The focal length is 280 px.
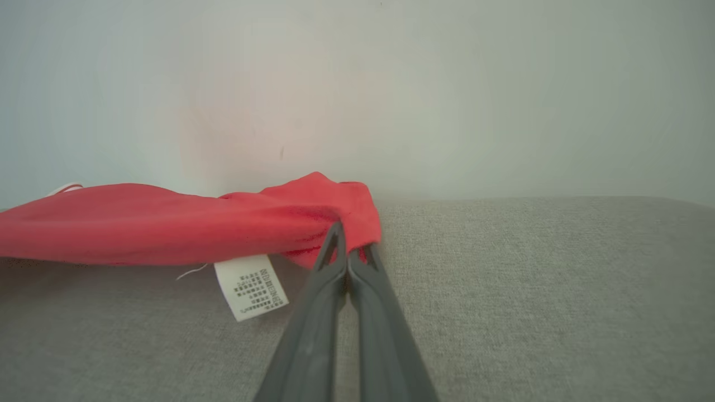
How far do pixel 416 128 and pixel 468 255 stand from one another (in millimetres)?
211

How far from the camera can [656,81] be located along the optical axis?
0.885 feet

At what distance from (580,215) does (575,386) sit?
6.07 inches

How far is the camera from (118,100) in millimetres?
390

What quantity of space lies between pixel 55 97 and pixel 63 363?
19.42 inches

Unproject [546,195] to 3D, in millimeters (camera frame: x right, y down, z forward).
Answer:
(252, -34, 362)

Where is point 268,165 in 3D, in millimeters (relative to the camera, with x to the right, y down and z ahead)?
(-133, -83, 410)

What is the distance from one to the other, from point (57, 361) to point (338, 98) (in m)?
0.336

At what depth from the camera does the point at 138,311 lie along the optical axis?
169 millimetres

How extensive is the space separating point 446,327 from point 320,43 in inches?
12.56

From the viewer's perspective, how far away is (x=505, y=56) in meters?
0.286

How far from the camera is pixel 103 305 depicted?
0.579ft

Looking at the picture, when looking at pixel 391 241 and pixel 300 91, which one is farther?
pixel 300 91

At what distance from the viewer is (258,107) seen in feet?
1.190

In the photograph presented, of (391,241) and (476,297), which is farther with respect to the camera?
(391,241)

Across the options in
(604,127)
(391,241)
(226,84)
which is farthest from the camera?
(226,84)

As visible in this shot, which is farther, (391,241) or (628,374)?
(391,241)

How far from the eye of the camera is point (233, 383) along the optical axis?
0.414ft

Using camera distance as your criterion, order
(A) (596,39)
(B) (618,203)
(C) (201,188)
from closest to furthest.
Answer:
(B) (618,203) < (A) (596,39) < (C) (201,188)

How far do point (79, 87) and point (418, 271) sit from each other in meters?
0.552

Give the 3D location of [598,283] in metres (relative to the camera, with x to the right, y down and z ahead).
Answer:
(0.140, 0.036, 0.155)

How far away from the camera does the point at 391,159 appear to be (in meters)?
0.373

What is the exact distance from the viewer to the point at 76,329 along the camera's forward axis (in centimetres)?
16.1
